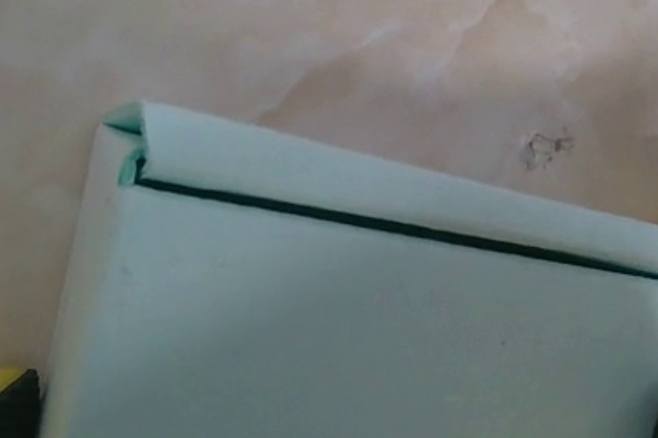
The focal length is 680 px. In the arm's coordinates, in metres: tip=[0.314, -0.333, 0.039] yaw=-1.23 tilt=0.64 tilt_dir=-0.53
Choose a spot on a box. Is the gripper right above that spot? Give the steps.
Box: at (401, 380)
Going straight down, the gripper lands at: (360, 408)
Offset right in the picture ≈ -0.003 m
Offset up in the picture ≈ 0.009 m
Picture right, in the arm's axes = (cos(yaw), sin(yaw)) = (cos(-1.23), sin(-1.23)) = (0.334, -0.942)
Picture up, in the arm's axes = (-sin(yaw), cos(yaw)) = (0.942, 0.334)
Move = offset right * picture right + offset up * picture up = -0.003 * (0.334, -0.942) + 0.009 * (0.942, 0.334) = (0.007, 0.006) m
Goal = tip + move = (0.314, -0.333) + (0.007, 0.006) = (0.321, -0.327) m
Distance to move = sqrt(0.007^2 + 0.006^2) = 0.009 m
Lined up (within 0.02 m)? 0.009 < 0.02, so yes
